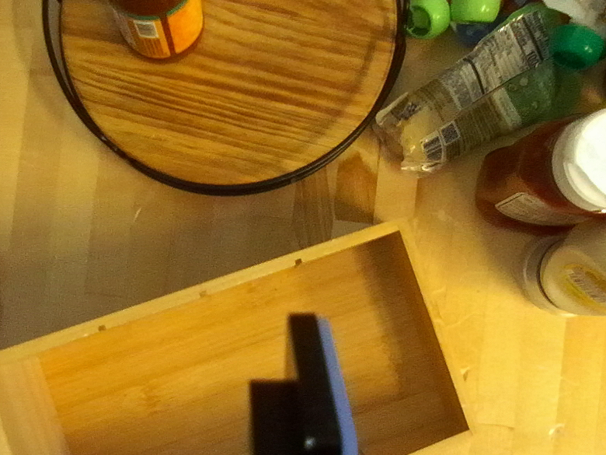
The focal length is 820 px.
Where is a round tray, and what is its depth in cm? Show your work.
Location: (231, 119)
Edges: (44, 23), (402, 23)
Apparent size = 402 - 44 = 358 px
True size: about 24.4 cm
Distance from the camera = focal length * true size / apparent size = 820 * 24.4 / 358 = 55.9 cm
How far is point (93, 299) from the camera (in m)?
0.57
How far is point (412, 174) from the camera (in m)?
0.57
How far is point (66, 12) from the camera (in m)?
0.56
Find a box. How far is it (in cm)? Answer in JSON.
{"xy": [117, 396], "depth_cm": 56.2}
